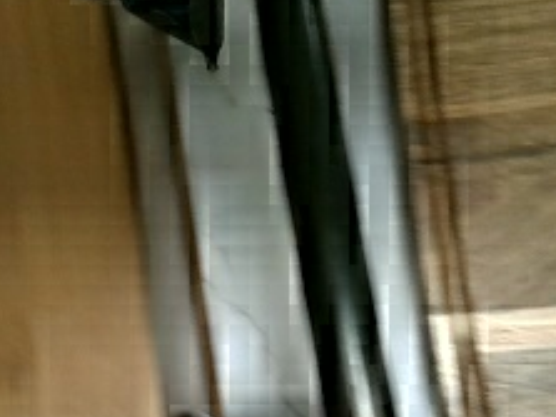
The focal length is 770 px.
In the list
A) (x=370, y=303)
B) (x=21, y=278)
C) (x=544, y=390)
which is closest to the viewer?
(x=21, y=278)

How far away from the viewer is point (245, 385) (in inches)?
11.59

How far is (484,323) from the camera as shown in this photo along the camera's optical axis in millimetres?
281

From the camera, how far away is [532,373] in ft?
0.914

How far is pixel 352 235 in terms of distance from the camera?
0.731ft

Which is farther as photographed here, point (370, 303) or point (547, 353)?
point (547, 353)

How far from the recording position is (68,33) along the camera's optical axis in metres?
0.182

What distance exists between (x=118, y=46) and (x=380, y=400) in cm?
11.8

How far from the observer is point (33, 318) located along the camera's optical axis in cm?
17.4

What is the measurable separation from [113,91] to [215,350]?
0.142 m

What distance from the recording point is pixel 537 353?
279 millimetres

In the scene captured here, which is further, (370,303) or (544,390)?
(544,390)

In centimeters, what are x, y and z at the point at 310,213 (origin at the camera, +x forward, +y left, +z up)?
(22.2, -0.9, -0.1)

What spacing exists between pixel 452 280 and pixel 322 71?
10.0cm

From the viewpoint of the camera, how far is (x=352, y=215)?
22.4 cm

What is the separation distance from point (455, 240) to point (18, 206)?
0.545ft

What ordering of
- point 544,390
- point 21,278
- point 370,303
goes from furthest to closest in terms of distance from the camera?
1. point 544,390
2. point 370,303
3. point 21,278

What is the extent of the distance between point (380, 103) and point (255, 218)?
0.217 feet

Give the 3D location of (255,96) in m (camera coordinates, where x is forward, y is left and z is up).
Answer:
(0.309, 0.009, 0.045)

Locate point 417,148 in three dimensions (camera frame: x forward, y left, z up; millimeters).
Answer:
(291, -52, 22)

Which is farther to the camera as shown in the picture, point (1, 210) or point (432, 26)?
point (432, 26)

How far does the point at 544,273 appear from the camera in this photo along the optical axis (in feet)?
0.929
